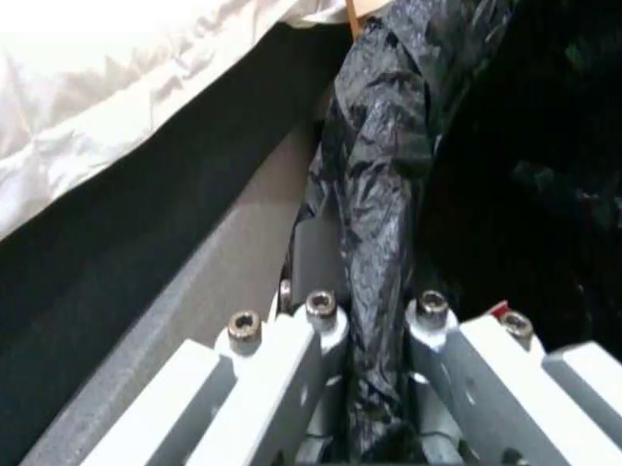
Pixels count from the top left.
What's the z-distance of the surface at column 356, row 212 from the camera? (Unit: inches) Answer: ~4.3 inches
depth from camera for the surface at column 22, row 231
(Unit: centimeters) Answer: ~30.0 centimeters
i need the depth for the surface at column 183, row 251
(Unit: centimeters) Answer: ~46.6 centimeters
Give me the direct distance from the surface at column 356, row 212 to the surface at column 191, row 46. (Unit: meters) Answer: ~0.373 meters
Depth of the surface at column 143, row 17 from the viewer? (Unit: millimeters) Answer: ~357 millimeters
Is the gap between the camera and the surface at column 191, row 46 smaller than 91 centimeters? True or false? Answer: true
